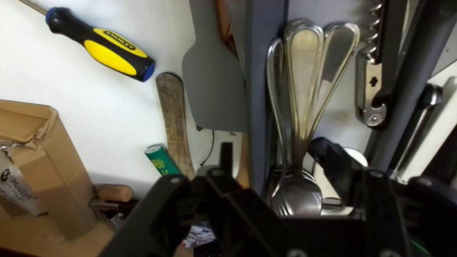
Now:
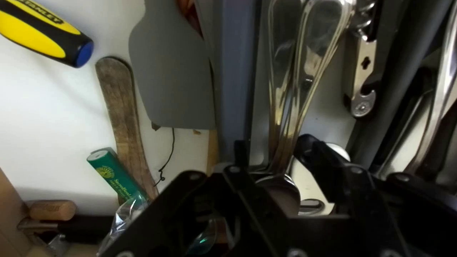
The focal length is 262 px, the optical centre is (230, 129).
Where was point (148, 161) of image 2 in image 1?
[192, 156]
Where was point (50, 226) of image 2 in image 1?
[113, 205]
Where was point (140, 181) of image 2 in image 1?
[185, 172]
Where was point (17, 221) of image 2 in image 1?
[88, 199]
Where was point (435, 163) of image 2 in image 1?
[448, 171]
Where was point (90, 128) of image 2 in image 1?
[148, 127]
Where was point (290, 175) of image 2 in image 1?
[312, 174]
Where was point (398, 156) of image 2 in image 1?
[413, 162]
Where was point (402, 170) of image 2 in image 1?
[419, 175]
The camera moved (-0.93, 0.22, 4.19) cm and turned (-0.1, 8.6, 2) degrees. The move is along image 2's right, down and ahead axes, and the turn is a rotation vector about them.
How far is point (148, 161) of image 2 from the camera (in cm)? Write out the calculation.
In image 1: (192, 156)
Lens distortion: small
Without the rotation = (192, 156) rotated by (0.1, -8.6, -2) degrees = (152, 158)
Parallax in x = 152 - 148 = 4 px, too small to triangulate
Estimated depth ≈ 25.8 cm
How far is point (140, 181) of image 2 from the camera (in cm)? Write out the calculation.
In image 1: (185, 172)
Lens distortion: small
Without the rotation = (185, 172) rotated by (0.1, -8.6, -2) degrees = (145, 175)
Parallax in y = 175 - 181 = -6 px, too small to triangulate
Estimated depth ≈ 27.2 cm
